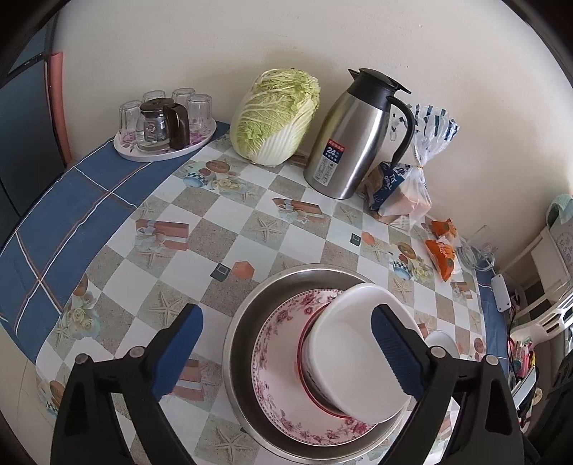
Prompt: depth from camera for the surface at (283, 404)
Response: ~0.180 metres.

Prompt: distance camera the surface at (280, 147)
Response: ~0.390 metres.

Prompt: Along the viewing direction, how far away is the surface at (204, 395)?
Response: ~0.194 metres.

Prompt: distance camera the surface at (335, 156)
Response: ~0.383 metres.

